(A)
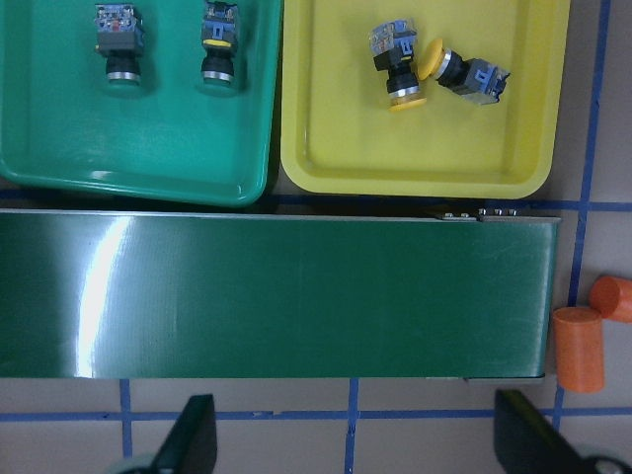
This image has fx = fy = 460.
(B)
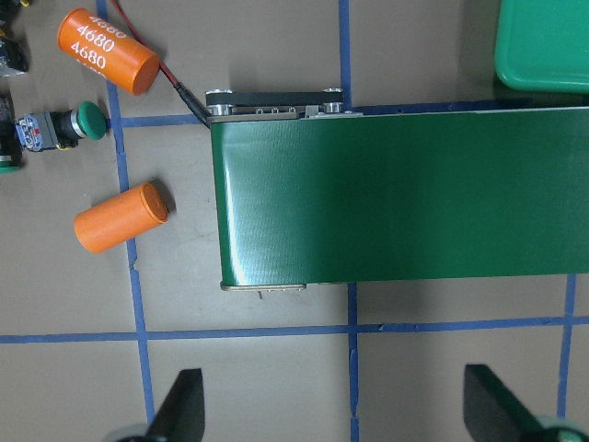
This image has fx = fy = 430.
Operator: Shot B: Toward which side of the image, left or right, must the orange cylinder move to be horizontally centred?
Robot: right
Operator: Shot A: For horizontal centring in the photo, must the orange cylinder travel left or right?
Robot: left
